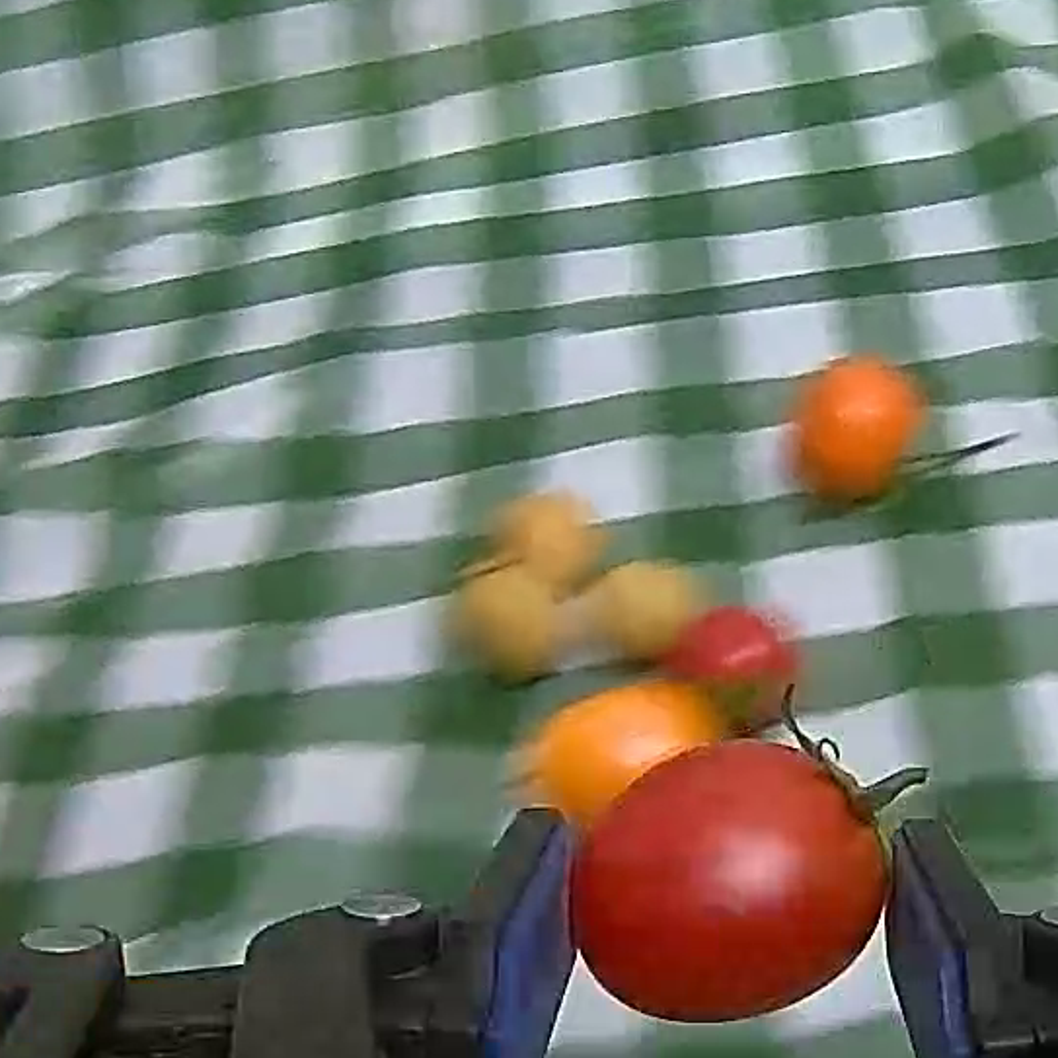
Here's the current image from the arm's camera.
Measure the width of the red tomato @ (x=733, y=877) from the image. Give it in metres. A rough figure will do. Just the number.
0.03
At what distance from the camera does the red tomato @ (x=733, y=877) appear in metres? A rough figure will do. Just the number.
0.12
